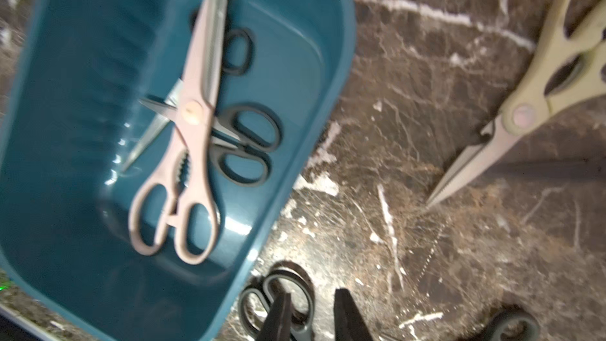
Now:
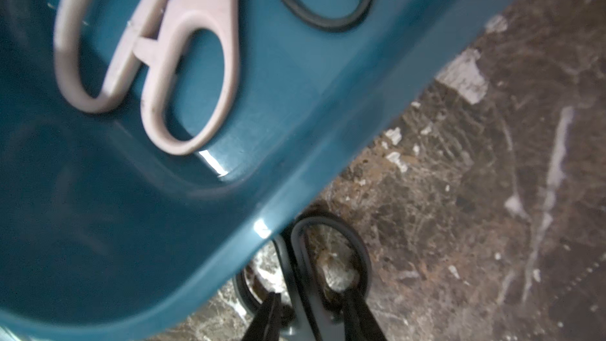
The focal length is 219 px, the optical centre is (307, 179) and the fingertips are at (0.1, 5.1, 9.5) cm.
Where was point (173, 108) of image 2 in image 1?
[190, 240]
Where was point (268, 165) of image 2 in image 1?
[241, 252]
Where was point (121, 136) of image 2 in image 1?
[167, 261]
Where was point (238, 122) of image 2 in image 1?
[223, 237]
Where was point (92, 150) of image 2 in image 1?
[154, 275]
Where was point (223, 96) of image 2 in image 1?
[213, 230]
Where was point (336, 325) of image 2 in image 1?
[302, 331]
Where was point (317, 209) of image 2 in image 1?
[275, 269]
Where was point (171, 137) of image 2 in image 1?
[192, 255]
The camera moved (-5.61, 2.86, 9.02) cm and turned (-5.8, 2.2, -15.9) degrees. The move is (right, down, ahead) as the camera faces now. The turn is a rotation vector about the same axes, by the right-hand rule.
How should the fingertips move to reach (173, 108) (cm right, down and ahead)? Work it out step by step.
Same point in image 1: (190, 240)
Lens distortion: small, but non-square pixels can throw off triangulation
Depth ≈ 9.8 cm
Right of the camera ≈ -6.0 cm
Down from the camera ≈ -2.9 cm
Offset = (right, down, depth) − fingertips = (-6.0, -2.9, 9.8) − (0.1, 5.1, 9.5) = (-6.1, -8.0, 0.3) cm
Is that point where the fingertips would close? no
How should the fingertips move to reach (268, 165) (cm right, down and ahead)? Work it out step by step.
Same point in image 1: (241, 252)
Lens distortion: small, but non-square pixels can throw off triangulation
Depth ≈ 9.7 cm
Right of the camera = (x − centre x) × depth / focal length = (268 − 307) × 9.7 / 219 = -1.7 cm
Down from the camera = (y − centre y) × depth / focal length = (165 − 179) × 9.7 / 219 = -0.6 cm
Offset = (right, down, depth) − fingertips = (-1.7, -0.6, 9.7) − (0.1, 5.1, 9.5) = (-1.8, -5.7, 0.2) cm
Is that point where the fingertips would close? no
